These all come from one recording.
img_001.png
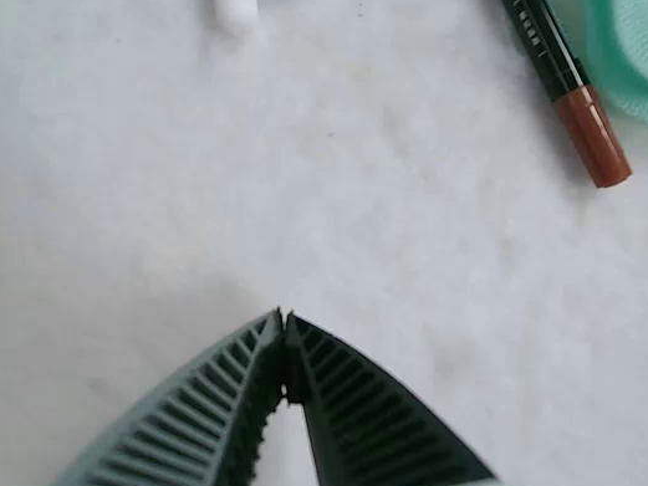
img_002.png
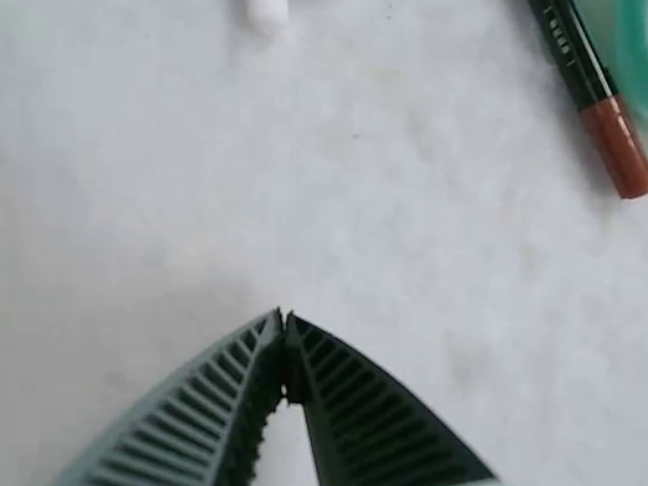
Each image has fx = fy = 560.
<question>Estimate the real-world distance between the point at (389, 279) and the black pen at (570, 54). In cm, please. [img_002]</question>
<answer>Straight line: 7.0 cm.</answer>
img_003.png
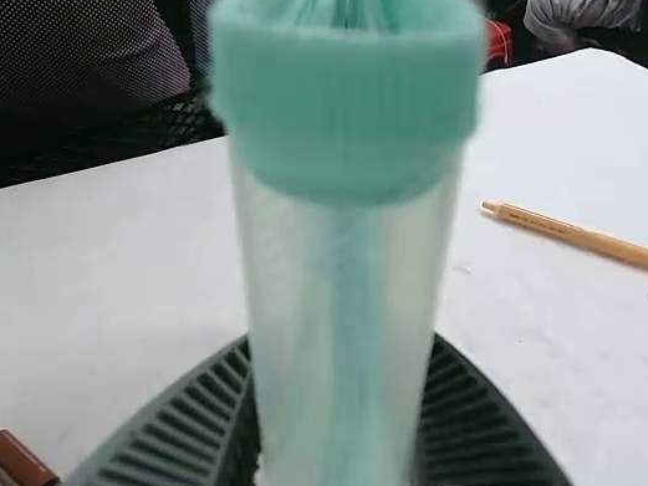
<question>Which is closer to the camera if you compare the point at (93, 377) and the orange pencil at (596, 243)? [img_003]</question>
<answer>Closer: the point at (93, 377)</answer>
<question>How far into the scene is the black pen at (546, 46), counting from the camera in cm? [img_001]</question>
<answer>Estimated at 13.7 cm.</answer>
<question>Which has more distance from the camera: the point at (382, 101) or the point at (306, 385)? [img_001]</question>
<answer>That's the point at (382, 101).</answer>
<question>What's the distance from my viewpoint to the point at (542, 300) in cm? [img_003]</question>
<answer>Roughly 33.0 cm from the viewpoint.</answer>
